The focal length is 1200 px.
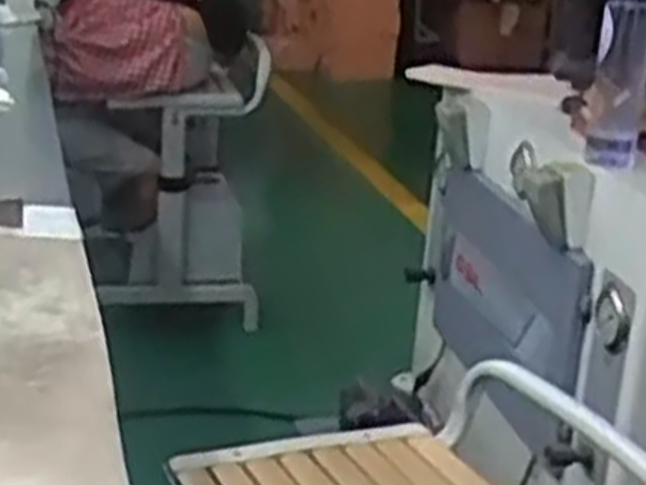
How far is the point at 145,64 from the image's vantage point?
8.059ft

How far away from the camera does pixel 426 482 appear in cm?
114.0

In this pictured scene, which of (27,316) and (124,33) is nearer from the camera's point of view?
(27,316)

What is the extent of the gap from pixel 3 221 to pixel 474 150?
3.773ft

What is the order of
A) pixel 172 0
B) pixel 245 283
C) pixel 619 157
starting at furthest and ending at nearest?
pixel 245 283 > pixel 172 0 > pixel 619 157

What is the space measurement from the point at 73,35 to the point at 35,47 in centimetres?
41.9

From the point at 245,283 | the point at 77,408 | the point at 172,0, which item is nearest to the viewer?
the point at 77,408

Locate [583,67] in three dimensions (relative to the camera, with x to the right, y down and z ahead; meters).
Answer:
(0.409, -0.276, 1.931)

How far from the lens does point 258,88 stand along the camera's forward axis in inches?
108.77

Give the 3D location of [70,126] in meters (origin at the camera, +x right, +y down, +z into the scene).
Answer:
(-0.522, -0.240, 2.447)

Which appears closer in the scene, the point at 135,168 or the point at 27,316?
the point at 27,316

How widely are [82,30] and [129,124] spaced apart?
217 mm

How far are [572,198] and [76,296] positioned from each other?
0.95 metres

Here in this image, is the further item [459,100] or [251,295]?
[251,295]

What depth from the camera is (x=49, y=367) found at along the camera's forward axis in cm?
66.8

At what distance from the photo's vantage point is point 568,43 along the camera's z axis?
1.93 meters

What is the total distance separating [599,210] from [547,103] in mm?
353

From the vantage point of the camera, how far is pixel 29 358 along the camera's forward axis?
67.6cm

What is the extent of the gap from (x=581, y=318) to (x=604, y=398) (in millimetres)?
119

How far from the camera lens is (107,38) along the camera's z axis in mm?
2438

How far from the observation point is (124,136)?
248.7 centimetres

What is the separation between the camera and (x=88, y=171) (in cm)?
245.8

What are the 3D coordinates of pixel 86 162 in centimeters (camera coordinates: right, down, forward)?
(-48.9, -16.6, 246.0)
